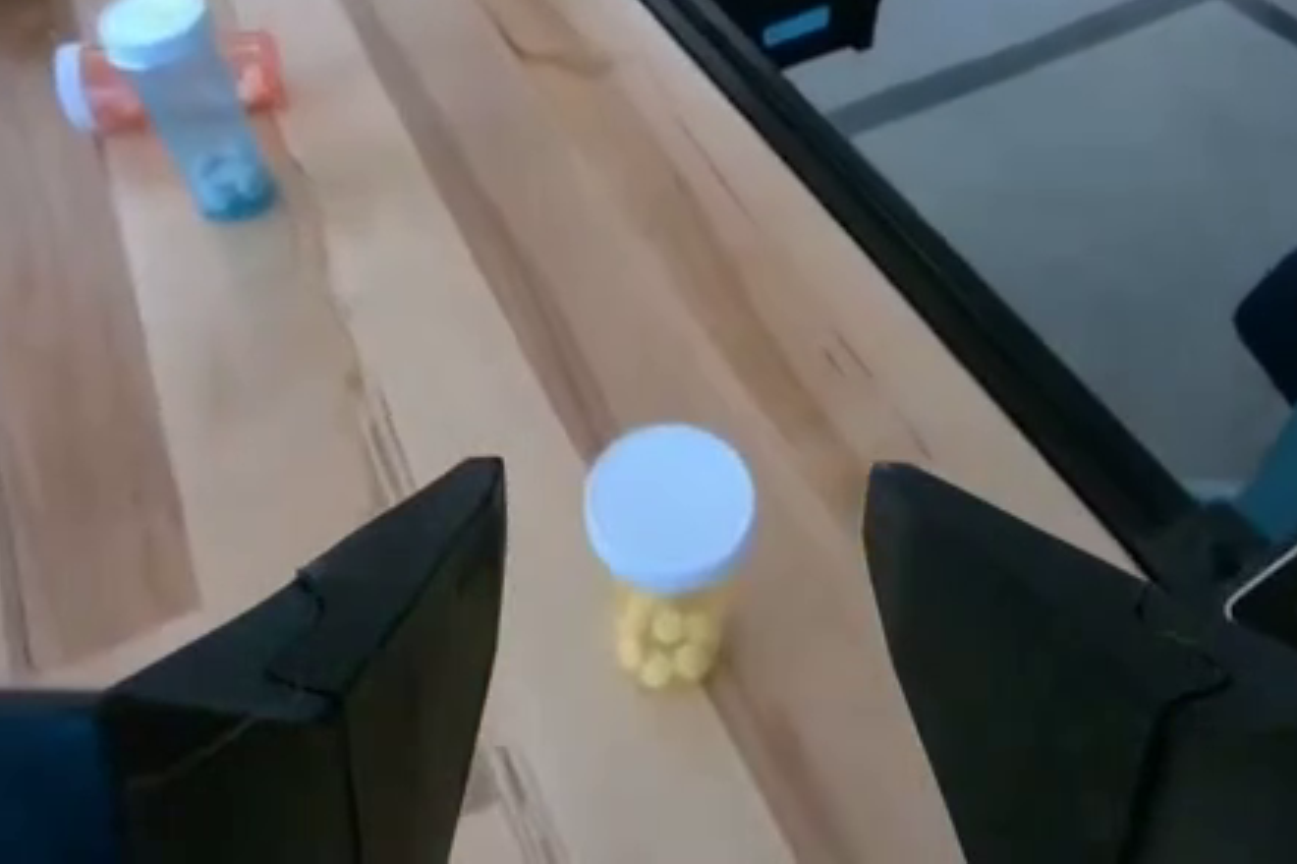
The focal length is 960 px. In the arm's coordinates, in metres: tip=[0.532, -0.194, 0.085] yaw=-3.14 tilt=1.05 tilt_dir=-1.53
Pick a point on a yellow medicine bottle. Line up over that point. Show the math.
Yellow medicine bottle: at (670, 585)
Spot straight below the gripper: (702, 761)
Error right in the picture: about -0.004 m
Error up in the picture: about 0.008 m
Picture right, in the arm's axes = (cos(yaw), sin(yaw)) = (cos(-3.14), sin(-3.14)) = (-1.000, -0.002)
Picture up, in the arm's axes = (-sin(yaw), cos(yaw)) = (0.002, -1.000)
Move = error right * picture right + error up * picture up = -0.004 * (-1.000, -0.002) + 0.008 * (0.002, -1.000) = (0.004, -0.008) m
Goal = tip + move = (0.532, -0.194) + (0.004, -0.008) = (0.536, -0.202) m
Distance to move = sqrt(0.004^2 + (-0.008)^2) = 0.009 m
Lined up before the move (within 0.02 m)? 0.009 < 0.02, so yes
